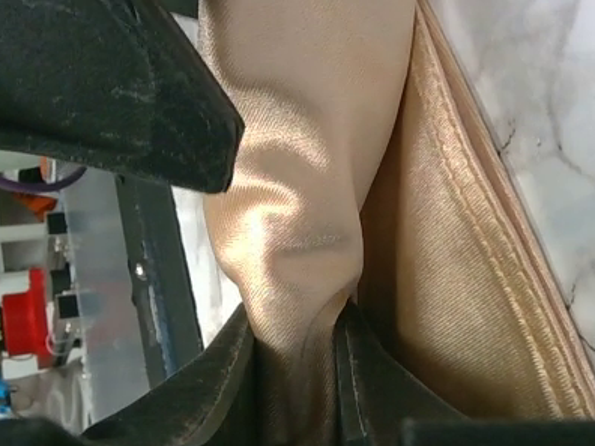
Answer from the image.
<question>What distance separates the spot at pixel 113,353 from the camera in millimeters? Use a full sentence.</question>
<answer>Looking through the camera, the spot at pixel 113,353 is about 539 millimeters away.</answer>
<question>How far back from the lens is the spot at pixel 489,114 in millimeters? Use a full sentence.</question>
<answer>The distance from the camera to the spot at pixel 489,114 comes out to 105 millimeters.</answer>
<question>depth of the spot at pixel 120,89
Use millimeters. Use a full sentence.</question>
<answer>Measured from the camera, the spot at pixel 120,89 is 81 millimeters away.</answer>
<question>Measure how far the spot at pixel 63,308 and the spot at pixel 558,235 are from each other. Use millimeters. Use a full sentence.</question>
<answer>The distance from the spot at pixel 63,308 to the spot at pixel 558,235 is 770 millimeters.</answer>
